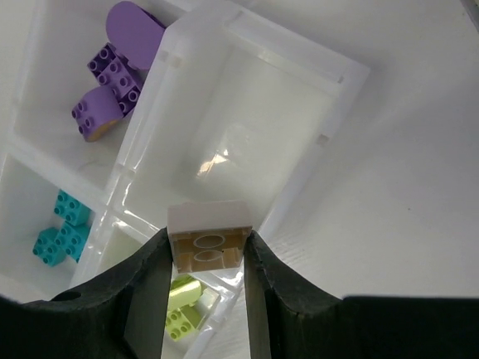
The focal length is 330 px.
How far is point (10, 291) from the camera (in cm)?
42.9
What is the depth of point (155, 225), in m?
0.249
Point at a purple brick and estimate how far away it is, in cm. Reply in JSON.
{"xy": [99, 111], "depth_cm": 29.2}
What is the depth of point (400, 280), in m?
0.278
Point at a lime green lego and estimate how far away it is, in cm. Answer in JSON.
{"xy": [183, 321], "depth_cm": 32.8}
